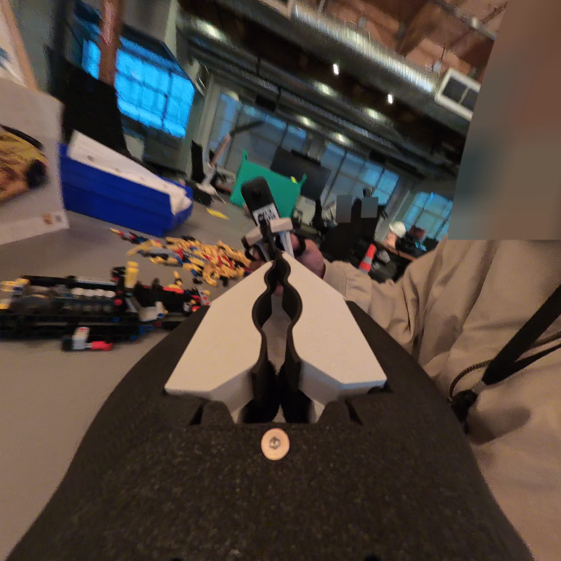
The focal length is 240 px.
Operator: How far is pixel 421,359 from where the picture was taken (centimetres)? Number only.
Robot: 40.3
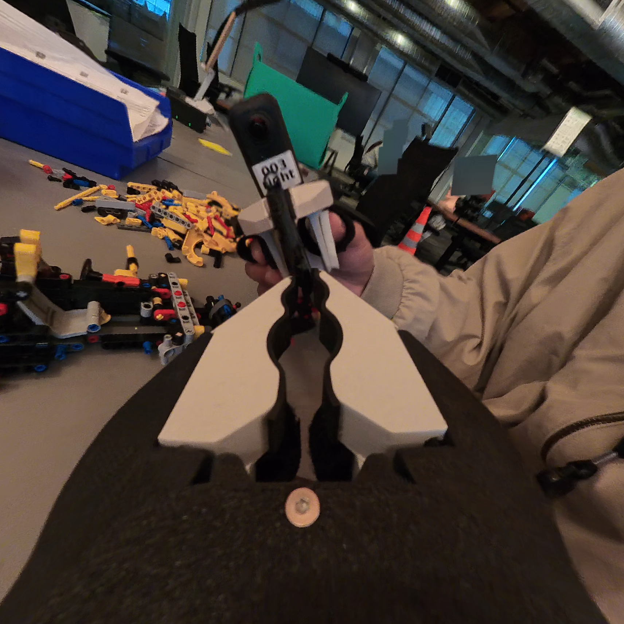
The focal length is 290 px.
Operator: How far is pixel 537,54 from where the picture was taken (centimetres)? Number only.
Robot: 396.5
